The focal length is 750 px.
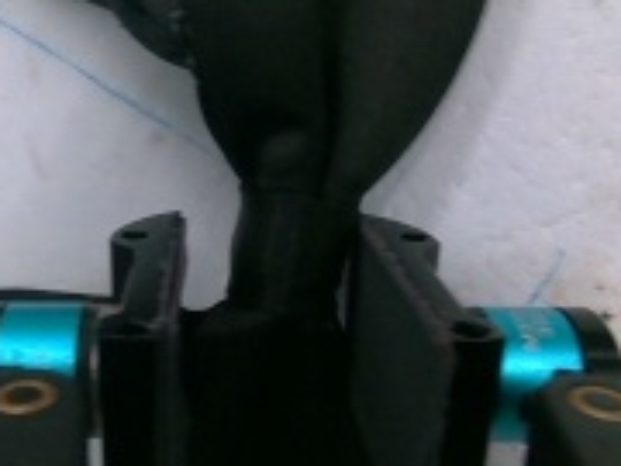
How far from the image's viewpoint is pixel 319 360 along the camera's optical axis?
0.294 feet

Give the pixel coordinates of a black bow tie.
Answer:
[322, 36]

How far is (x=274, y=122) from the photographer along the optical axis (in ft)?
0.280

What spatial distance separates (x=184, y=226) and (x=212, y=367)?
25 mm

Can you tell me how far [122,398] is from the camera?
6.9cm

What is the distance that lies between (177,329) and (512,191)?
0.055 meters

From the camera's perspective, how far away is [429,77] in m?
0.098

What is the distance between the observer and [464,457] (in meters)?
0.072

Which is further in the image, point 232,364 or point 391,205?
point 391,205

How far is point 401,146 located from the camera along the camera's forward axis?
10.1cm

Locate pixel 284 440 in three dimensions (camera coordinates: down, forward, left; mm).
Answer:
(25, 91, 3)

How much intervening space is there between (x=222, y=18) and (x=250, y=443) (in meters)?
0.049

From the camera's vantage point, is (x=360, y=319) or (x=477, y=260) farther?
(x=477, y=260)

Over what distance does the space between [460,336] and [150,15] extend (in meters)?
0.068

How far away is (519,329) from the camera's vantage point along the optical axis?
7.8 cm

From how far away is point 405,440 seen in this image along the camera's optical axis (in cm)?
7.7

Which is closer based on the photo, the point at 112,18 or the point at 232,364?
the point at 232,364

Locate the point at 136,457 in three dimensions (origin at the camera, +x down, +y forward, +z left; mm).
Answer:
(22, 70, 17)
